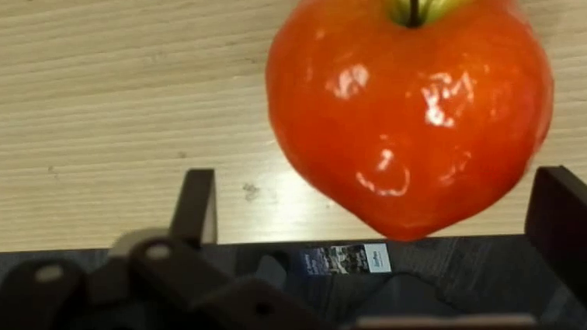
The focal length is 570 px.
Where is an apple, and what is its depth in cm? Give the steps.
Location: (410, 81)
Edge pixels: (285, 154), (528, 24)
Apparent span = sqrt((528 - 285)^2 + (154 - 24)^2) = 276 px
Real span ≈ 7.1 cm
Depth = focal length * real span / apparent span = 570 * 7.1 / 276 = 14.7 cm
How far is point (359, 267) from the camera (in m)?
1.345
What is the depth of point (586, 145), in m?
0.212
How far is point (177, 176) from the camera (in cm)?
25.4
